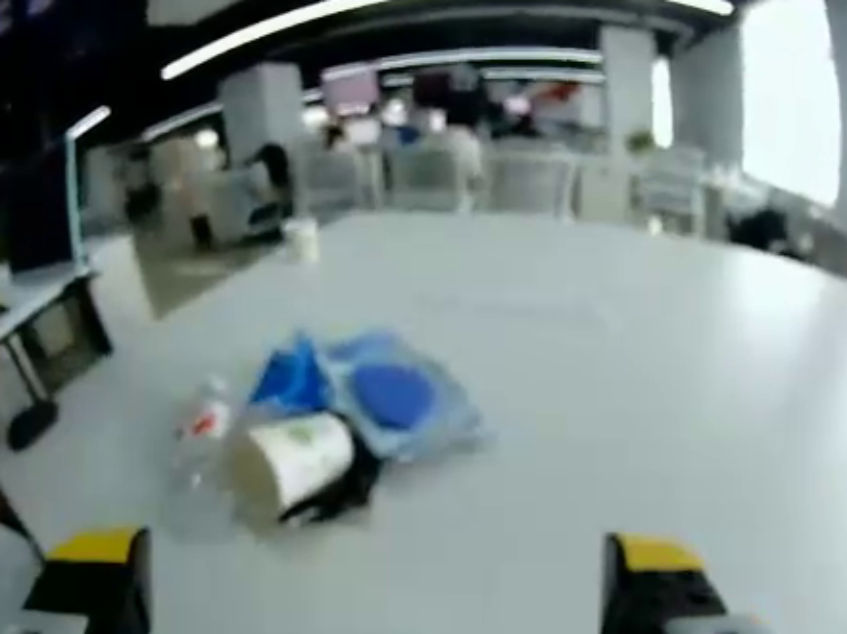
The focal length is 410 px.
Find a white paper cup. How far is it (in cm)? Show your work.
Pixel: (281, 462)
Opposite edges: (266, 424), (311, 494)
Size in the image = sqrt((311 - 266)^2 + (494 - 424)^2) = 83 px
Real size: about 6.0 cm
Distance = focal length * real size / size in the image = 410 * 6.0 / 83 = 29.6 cm
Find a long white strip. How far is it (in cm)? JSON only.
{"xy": [225, 41], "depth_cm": 339.9}
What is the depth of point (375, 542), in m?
0.277
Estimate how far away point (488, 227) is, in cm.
95.8
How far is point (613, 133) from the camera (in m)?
4.026
